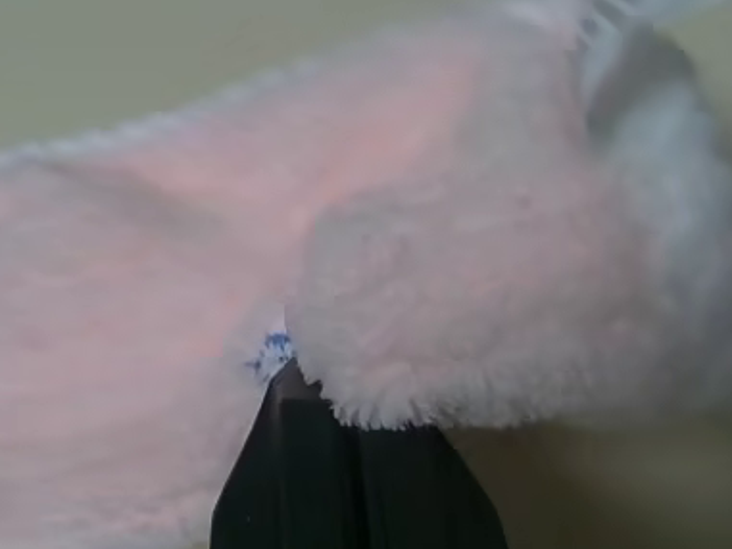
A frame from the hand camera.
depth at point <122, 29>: 23 centimetres
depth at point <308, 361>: 12 centimetres
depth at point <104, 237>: 18 centimetres
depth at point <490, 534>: 9 centimetres
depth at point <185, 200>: 18 centimetres
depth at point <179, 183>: 19 centimetres
